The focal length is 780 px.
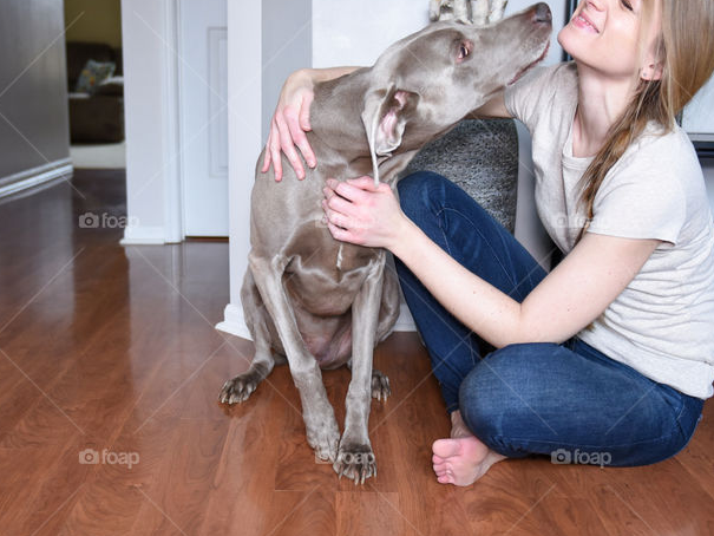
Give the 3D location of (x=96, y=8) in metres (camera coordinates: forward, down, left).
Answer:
(9.40, -3.18, 3.20)

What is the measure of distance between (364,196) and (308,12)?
1179 millimetres

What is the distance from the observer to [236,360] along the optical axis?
2.34m

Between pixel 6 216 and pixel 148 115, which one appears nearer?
pixel 148 115

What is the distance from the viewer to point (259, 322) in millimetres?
2116

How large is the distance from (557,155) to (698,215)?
36cm

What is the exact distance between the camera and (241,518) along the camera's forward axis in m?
1.48

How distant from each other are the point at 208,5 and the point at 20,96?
264 centimetres

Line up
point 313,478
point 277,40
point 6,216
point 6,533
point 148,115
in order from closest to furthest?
point 6,533, point 313,478, point 277,40, point 148,115, point 6,216

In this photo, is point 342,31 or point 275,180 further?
point 342,31

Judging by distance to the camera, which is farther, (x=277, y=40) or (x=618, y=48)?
(x=277, y=40)

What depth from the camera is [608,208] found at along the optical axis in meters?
1.41

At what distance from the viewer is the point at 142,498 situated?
1534 mm

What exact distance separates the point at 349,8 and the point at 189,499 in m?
1.67

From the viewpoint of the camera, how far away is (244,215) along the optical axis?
8.07 ft

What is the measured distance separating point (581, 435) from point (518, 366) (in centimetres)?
19

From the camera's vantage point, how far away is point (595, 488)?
165 centimetres

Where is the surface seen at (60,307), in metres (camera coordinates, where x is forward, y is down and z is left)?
(2.82, 0.14, 1.08)

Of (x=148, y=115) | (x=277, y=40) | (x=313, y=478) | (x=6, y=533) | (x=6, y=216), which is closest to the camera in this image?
(x=6, y=533)

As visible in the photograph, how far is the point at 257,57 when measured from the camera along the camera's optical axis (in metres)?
2.38

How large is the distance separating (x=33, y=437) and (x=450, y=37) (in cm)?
128

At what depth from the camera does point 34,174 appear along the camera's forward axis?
605cm

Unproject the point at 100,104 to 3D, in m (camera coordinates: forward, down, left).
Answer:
(8.18, -1.74, 2.73)
